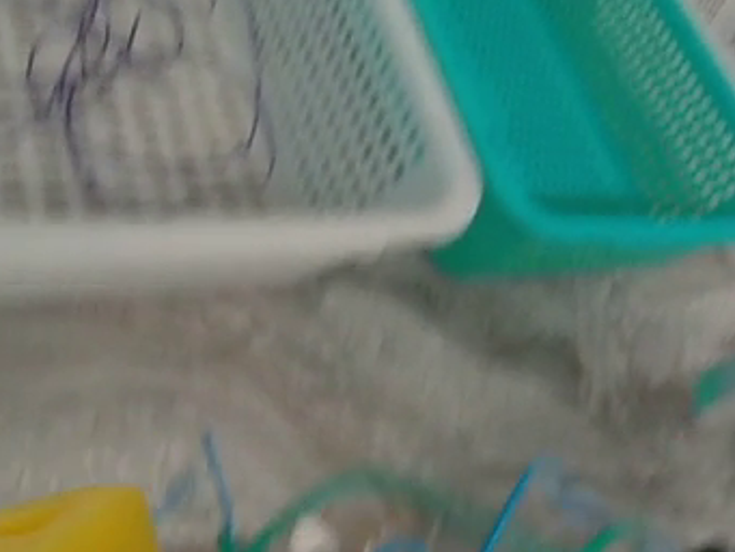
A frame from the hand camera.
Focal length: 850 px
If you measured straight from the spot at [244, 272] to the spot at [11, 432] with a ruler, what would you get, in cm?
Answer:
11 centimeters
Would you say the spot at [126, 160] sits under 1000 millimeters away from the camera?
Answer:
yep
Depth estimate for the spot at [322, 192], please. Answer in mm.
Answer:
435 millimeters
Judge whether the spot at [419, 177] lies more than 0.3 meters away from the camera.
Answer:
yep
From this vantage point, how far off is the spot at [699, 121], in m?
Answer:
0.56 meters
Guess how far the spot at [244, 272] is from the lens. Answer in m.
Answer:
0.39 meters
